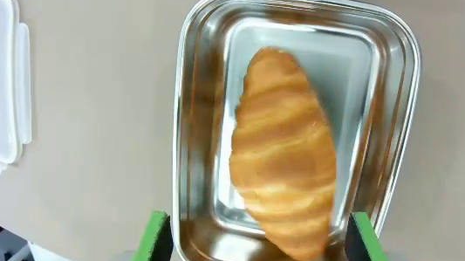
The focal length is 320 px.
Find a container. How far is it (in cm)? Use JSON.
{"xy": [357, 51], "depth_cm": 19.5}
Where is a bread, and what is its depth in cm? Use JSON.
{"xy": [283, 165], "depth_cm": 17.9}
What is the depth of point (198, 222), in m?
0.22
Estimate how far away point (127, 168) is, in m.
0.25
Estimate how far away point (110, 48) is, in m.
0.23
